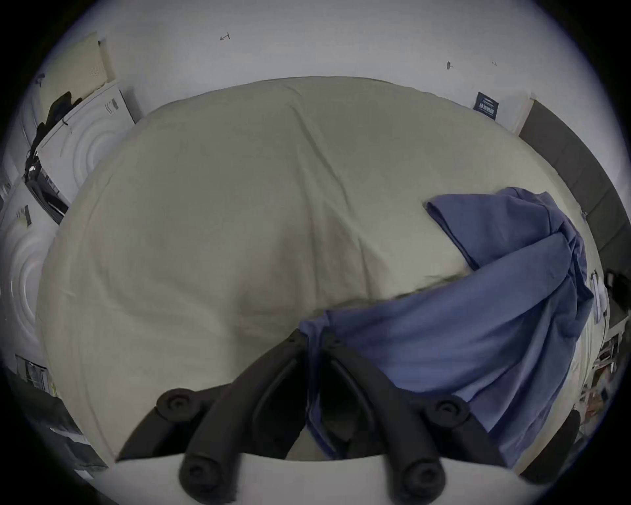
Report the depth value at the spot at pixel (226, 198). A rough figure will do.
157 mm
how far away is the spot at pixel (234, 254) from the camera in this shot
A rough figure will do.
129 mm
Which one is closer up, the spot at pixel (226, 214) or the spot at pixel (289, 100)?
The spot at pixel (226, 214)
What distance is the spot at pixel (258, 256) from the camera at? A rough figure will do.
128 mm
Work out how much farther the spot at pixel (205, 110) lies from the camera than the spot at pixel (256, 218) does. A rough figure will do.
183 mm
Measure the straight-line distance from the spot at pixel (226, 214) to the spot at pixel (205, 110). A rough figure will do.
428 mm
